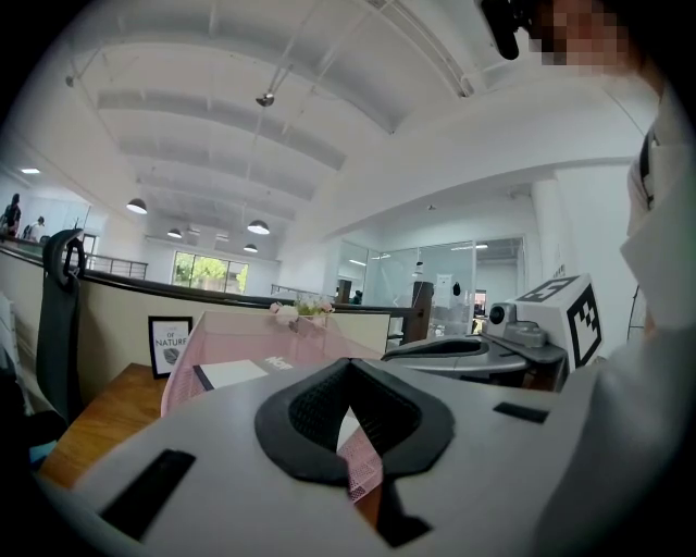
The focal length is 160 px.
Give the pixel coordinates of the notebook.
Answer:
(233, 373)

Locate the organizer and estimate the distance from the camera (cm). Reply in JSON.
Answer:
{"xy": [218, 336], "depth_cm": 27.9}

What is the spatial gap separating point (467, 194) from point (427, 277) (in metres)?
2.305

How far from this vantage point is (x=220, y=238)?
16.001 ft

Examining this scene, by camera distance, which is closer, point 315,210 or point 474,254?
point 474,254

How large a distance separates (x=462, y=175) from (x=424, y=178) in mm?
447

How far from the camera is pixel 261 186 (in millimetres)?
3708

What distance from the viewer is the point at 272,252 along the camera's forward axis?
5728 millimetres

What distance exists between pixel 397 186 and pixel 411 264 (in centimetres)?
228.8

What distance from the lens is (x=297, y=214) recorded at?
4.962 m

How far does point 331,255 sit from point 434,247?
2.322m

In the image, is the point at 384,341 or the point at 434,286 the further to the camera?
the point at 434,286

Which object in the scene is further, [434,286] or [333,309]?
[434,286]

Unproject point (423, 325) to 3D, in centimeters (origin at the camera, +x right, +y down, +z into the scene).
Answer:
(72.5, 47.7, 148.8)

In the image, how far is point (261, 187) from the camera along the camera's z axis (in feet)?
12.288

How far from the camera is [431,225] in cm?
336.3

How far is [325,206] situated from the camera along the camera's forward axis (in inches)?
138.79

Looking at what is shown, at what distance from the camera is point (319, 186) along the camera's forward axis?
12.809 feet

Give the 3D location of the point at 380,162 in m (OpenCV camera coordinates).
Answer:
(0.479, -1.779, 2.228)
